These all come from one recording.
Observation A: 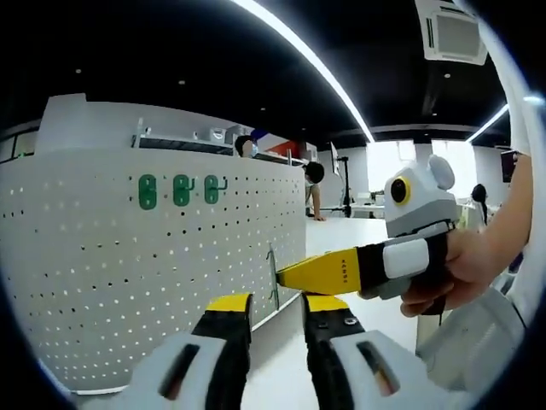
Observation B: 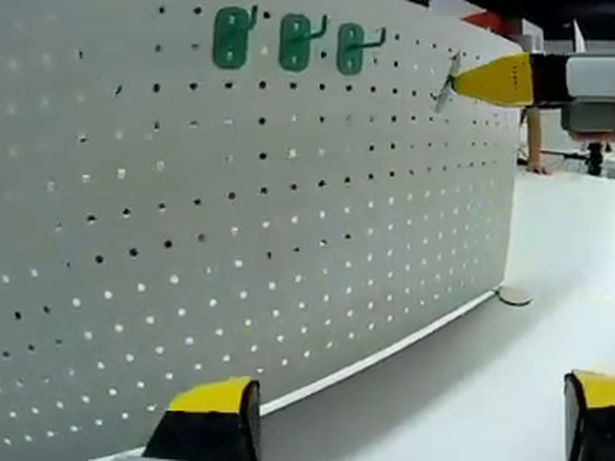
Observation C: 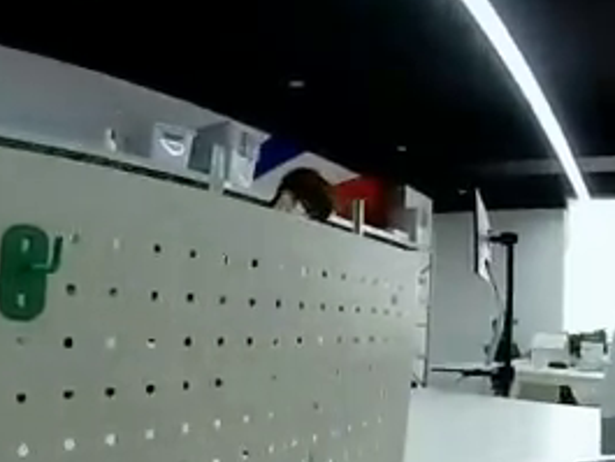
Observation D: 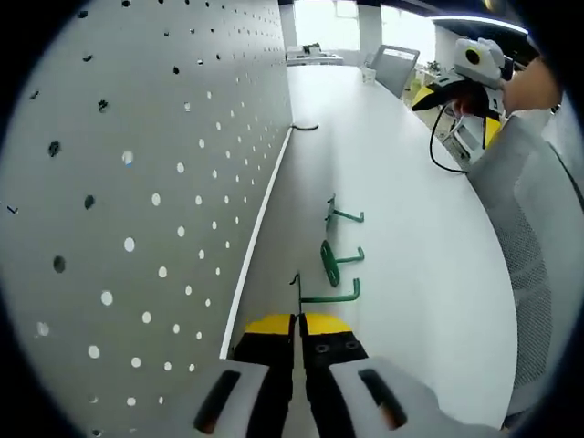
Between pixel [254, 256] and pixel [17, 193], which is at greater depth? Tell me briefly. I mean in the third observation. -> Farther: pixel [254, 256]
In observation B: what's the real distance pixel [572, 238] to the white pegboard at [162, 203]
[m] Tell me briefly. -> roughly 0.825 meters
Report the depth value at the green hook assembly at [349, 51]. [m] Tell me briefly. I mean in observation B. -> It's about 0.275 meters away.
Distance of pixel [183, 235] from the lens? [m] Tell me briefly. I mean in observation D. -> I'd say 0.098 meters.
